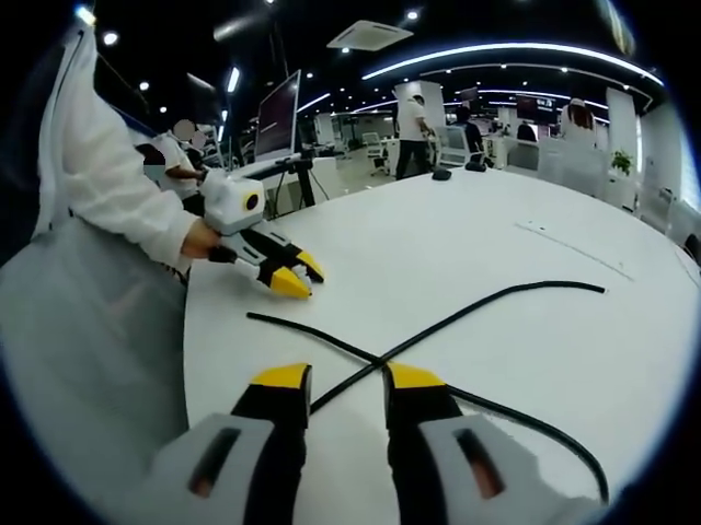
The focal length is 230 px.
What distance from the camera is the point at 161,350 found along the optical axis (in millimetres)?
207

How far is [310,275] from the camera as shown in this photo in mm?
295

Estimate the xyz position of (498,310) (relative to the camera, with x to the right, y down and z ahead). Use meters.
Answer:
(0.154, 0.048, 0.202)

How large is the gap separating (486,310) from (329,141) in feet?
20.78

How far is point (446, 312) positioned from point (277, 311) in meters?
0.19

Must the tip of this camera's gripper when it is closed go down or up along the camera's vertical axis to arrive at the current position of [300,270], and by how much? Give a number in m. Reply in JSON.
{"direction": "up", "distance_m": 0.054}

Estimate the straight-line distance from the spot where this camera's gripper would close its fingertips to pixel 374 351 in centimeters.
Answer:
7.2

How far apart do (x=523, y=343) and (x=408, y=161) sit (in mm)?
3787

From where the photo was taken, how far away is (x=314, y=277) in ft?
0.97

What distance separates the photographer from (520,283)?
0.23 meters

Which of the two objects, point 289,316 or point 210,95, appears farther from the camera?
point 210,95

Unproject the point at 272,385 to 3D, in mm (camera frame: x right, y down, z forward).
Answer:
(-33, 51, 83)

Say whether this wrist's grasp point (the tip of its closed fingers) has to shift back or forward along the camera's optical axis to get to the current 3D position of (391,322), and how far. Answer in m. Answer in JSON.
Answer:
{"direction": "forward", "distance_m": 0.095}

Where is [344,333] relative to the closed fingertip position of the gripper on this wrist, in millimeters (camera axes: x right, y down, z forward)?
(-11, 6, 93)

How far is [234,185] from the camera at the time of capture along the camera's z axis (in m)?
0.23

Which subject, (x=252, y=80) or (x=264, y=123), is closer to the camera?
(x=264, y=123)

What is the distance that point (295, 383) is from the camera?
87 mm

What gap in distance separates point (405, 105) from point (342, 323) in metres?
3.68

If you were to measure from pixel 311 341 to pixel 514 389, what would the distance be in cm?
18.9

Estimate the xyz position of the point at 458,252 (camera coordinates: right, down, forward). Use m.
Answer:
(0.155, -0.017, 0.309)

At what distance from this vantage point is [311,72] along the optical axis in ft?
11.53

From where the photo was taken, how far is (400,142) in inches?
127.32

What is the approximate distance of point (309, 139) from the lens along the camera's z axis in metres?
5.46

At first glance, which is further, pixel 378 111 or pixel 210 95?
pixel 378 111

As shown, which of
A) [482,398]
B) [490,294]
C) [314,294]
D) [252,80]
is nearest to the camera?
[482,398]

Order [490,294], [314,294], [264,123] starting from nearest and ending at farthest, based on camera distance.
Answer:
[490,294] < [314,294] < [264,123]

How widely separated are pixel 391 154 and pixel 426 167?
898 mm
